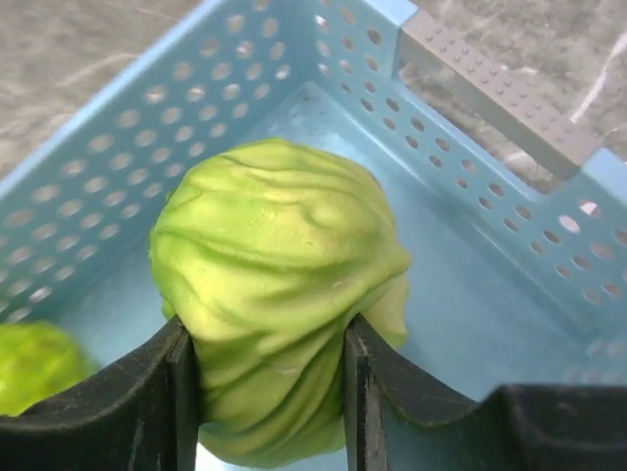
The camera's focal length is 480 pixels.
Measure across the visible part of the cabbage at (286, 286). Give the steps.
True span ≈ 9.4 cm
Opposite edges: (246, 145), (334, 451)
Span in pixels = √((334 − 246)² + (451 − 145)²) = 318 px
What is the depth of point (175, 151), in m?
0.22
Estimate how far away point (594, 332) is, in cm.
20.1
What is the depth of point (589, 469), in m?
0.03
